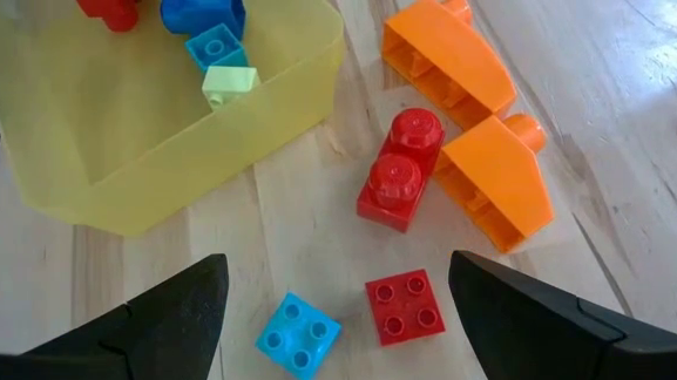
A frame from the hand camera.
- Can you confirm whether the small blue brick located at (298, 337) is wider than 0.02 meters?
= Yes.
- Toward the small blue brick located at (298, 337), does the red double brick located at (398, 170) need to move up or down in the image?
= down
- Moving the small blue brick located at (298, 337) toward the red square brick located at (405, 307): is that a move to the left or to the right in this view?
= right
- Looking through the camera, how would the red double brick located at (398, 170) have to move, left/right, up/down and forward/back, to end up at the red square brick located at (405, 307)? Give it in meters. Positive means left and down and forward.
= -0.001, 0.068, -0.010
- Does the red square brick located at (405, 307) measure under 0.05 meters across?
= Yes.
